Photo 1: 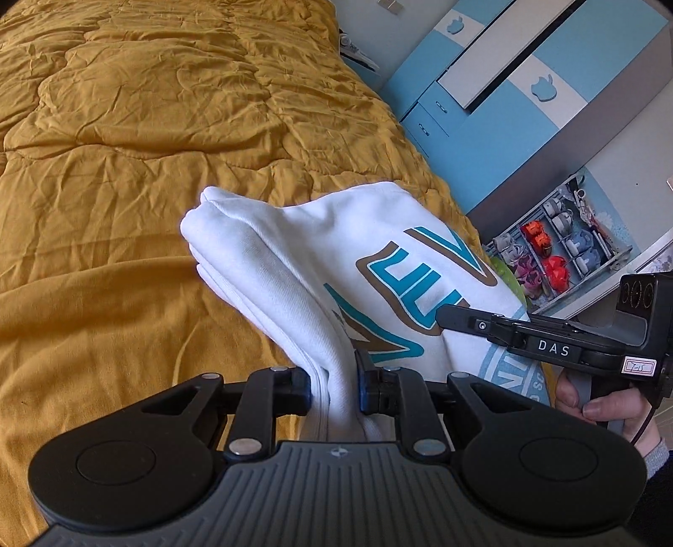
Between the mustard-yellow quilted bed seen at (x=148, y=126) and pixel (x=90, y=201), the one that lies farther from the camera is the mustard-yellow quilted bed seen at (x=148, y=126).
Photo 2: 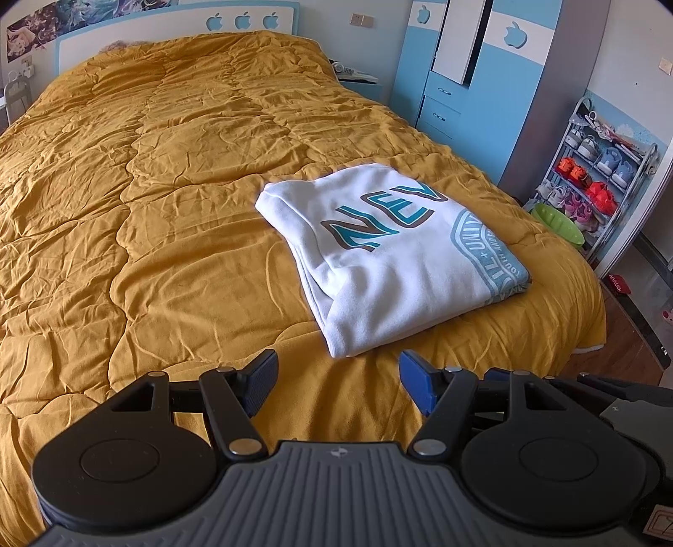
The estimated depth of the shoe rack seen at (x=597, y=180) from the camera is 121.2 centimeters.
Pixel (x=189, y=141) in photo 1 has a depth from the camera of 26.9 centimeters.
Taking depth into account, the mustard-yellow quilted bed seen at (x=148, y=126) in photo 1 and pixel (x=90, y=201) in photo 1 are 12.1 centimeters apart.
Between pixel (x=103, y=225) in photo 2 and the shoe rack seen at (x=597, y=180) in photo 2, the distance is 200.4 centimeters.
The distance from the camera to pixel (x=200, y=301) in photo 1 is 18.3 centimeters.
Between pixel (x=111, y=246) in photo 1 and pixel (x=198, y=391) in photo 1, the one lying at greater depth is pixel (x=111, y=246) in photo 1.
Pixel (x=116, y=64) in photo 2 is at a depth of 96.1 centimeters.
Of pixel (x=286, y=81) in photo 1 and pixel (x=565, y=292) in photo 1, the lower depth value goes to pixel (x=286, y=81) in photo 1.
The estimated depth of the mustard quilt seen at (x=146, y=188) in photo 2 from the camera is 43.0 centimeters.
